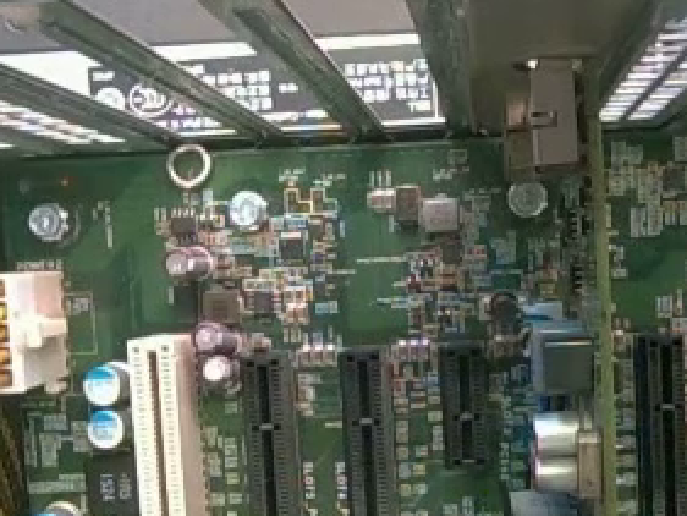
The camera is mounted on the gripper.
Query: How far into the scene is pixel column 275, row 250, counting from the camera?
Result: Around 8.2 in
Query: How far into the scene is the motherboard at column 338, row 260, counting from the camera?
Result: Around 8.1 in
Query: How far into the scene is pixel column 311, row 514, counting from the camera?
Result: Around 8.1 in
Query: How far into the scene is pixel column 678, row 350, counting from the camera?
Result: Around 7.5 in
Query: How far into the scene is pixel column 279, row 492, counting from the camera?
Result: Around 8.1 in
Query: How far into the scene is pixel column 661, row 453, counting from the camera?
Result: Around 7.6 in
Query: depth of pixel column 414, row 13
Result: Around 4.2 in
